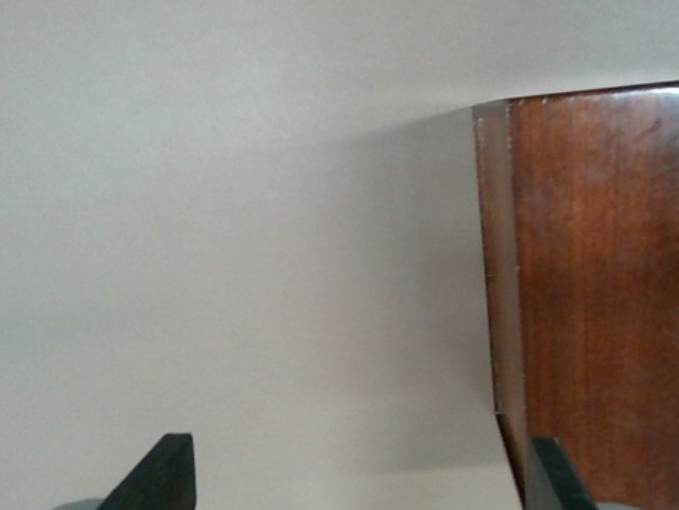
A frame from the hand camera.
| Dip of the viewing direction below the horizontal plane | 75 deg |
